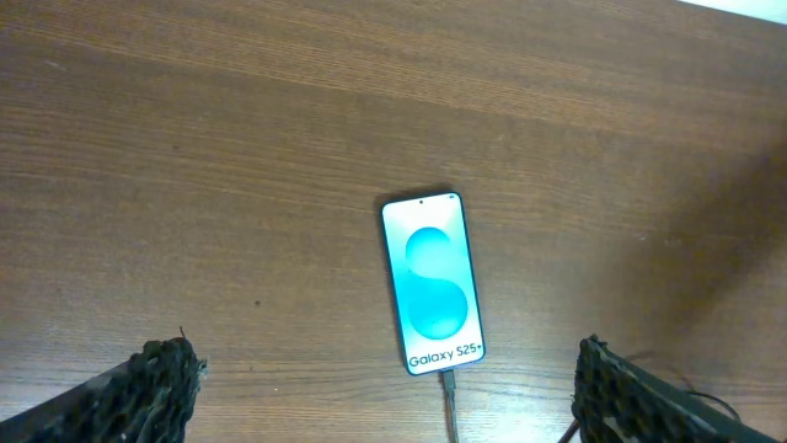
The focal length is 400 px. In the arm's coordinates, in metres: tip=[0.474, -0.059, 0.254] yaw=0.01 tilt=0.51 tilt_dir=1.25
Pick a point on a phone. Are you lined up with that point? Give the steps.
Phone: pixel (424, 229)
Spot straight below the gripper: (339, 268)
Gap right in the image ≈ 0.075 m
Gap up in the image ≈ 0.035 m
Image right, in the arm's axes = (cos(yaw), sin(yaw)) = (cos(0.01), sin(0.01)) = (1.000, 0.010)
Image up, in the arm's axes = (-sin(yaw), cos(yaw)) = (-0.010, 1.000)
Move = gap right * image right + gap up * image up = 0.075 * (1.000, 0.010) + 0.035 * (-0.010, 1.000) = (0.075, 0.036) m
Goal = tip + move = (0.474, -0.059) + (0.075, 0.036) = (0.549, -0.023) m
Distance to move = sqrt(0.075^2 + 0.036^2) = 0.083 m
Lined up (within 0.02 m)? 0.083 >= 0.02, so no
